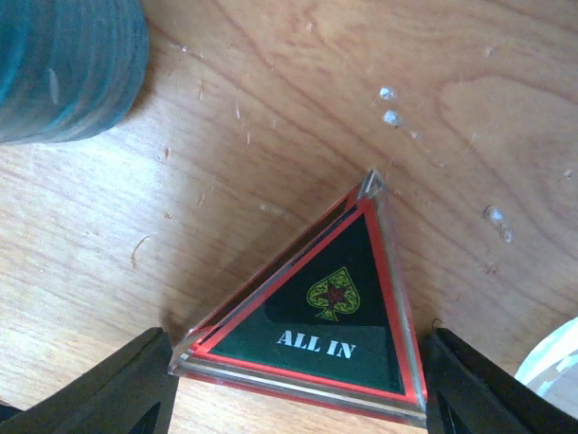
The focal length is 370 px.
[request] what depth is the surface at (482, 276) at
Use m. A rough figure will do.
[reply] In camera coordinates, the surface at (482, 276) has a depth of 0.09m.
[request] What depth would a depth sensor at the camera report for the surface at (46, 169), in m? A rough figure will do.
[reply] Relative to the camera, the surface at (46, 169) sits at a depth of 0.08m.
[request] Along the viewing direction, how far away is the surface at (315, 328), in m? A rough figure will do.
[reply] Measured from the camera, the surface at (315, 328) is 0.08m away.
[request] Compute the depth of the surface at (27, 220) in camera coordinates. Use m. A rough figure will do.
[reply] From the lens, the surface at (27, 220) is about 0.09m away.
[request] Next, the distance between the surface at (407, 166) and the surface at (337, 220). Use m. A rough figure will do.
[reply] The straight-line distance between the surface at (407, 166) and the surface at (337, 220) is 0.02m.
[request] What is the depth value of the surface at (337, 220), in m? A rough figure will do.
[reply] The surface at (337, 220) is at a depth of 0.08m.
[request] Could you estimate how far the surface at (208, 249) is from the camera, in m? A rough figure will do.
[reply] The camera is separated from the surface at (208, 249) by 0.09m.
